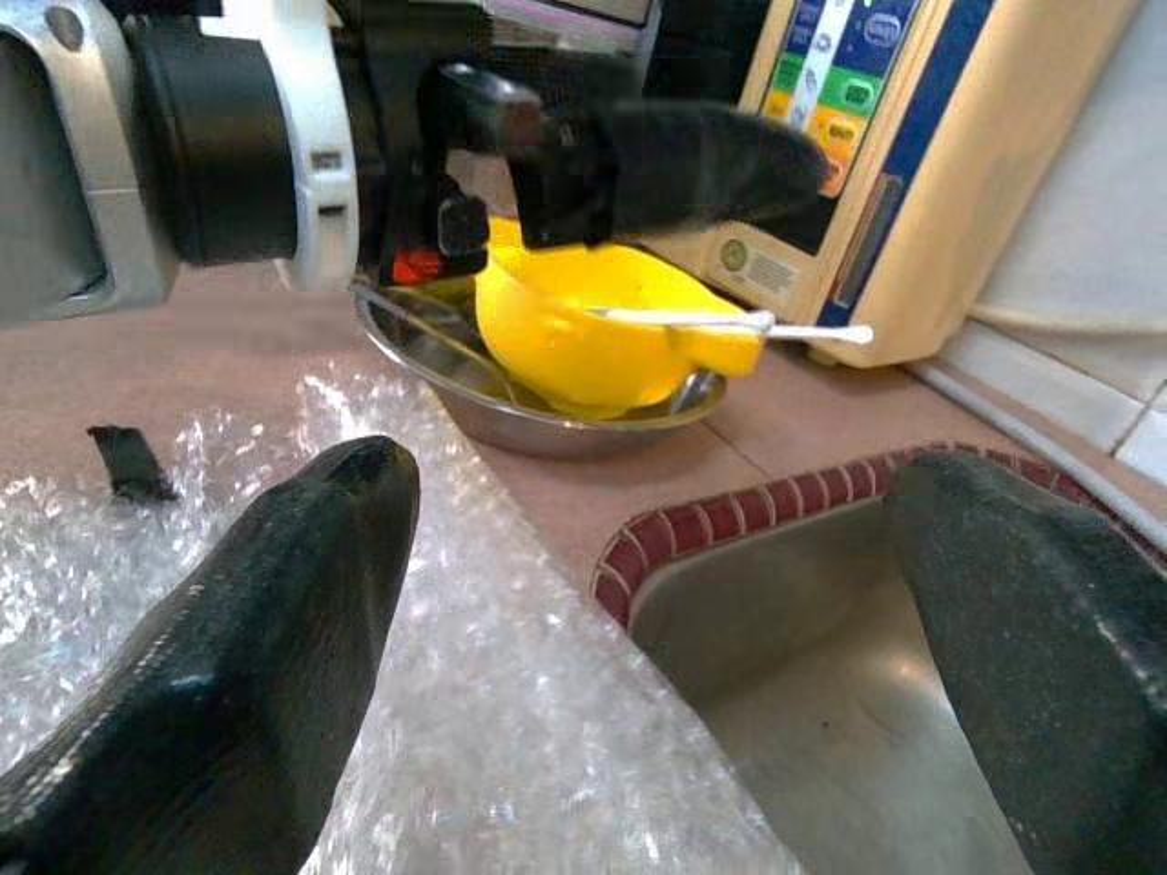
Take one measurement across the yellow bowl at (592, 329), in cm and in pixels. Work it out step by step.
True size ≈ 11.4 cm
Edge pixels: (476, 301), (750, 369)
Apparent size = √((750 − 476)² + (369 − 301)²) = 282 px
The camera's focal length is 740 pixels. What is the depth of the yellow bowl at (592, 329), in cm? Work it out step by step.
Depth = focal length × true size / apparent size = 740 × 11.4 / 282 = 29.9 cm
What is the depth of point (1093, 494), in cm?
38.5
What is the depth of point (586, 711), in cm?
13.1
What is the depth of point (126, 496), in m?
0.196
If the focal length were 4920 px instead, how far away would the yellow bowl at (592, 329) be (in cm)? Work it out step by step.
Depth = focal length × true size / apparent size = 4920 × 11.4 / 282 = 198.9 cm
